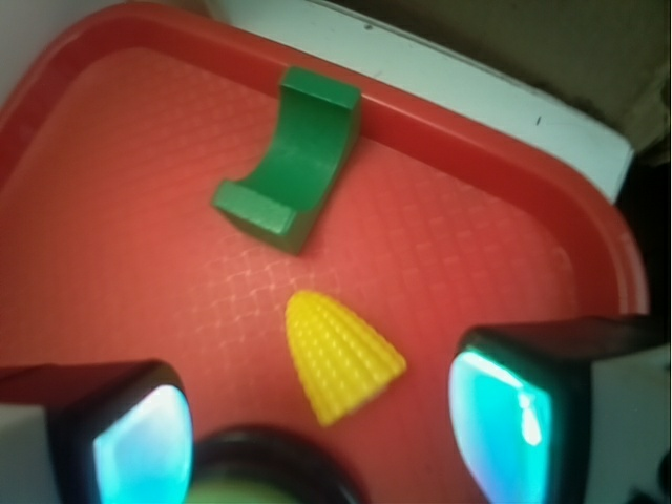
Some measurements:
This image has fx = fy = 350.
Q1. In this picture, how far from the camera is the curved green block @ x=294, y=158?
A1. That's 0.137m.

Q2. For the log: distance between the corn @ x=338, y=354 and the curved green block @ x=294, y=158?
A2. Roughly 0.077m.

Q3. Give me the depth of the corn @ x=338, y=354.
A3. 0.105m.

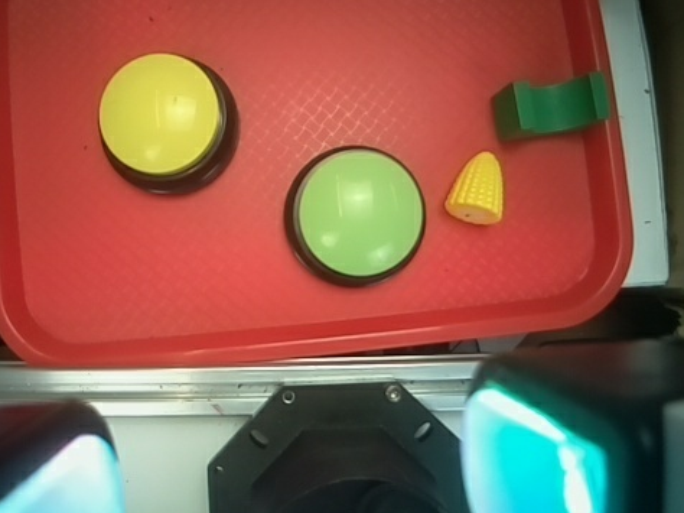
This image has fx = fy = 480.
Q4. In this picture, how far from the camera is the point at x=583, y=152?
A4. That's 0.326m.

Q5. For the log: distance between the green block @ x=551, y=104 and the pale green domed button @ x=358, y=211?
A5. Roughly 0.148m.

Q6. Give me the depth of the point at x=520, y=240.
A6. 0.319m.

